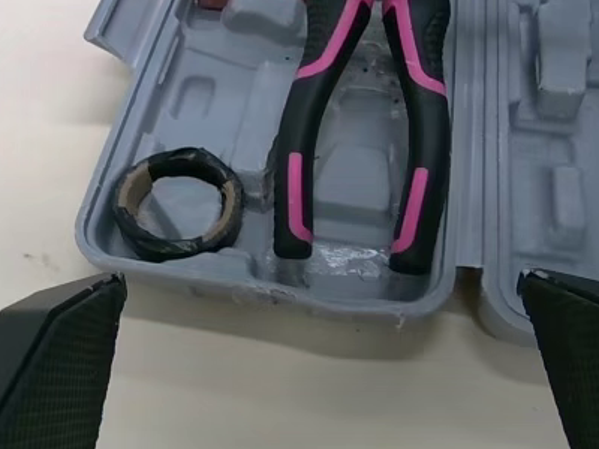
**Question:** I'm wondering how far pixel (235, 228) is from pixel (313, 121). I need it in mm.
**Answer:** I get 44 millimetres.

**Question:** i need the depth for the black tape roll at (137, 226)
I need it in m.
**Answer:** I'd estimate 0.193 metres.

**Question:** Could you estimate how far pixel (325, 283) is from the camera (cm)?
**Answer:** 19.1 centimetres, roughly.

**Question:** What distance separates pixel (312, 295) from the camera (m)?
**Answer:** Its depth is about 0.174 metres.

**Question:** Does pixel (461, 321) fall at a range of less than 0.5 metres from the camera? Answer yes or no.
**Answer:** yes

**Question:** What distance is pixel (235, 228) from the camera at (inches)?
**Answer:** Looks like 7.8 inches.

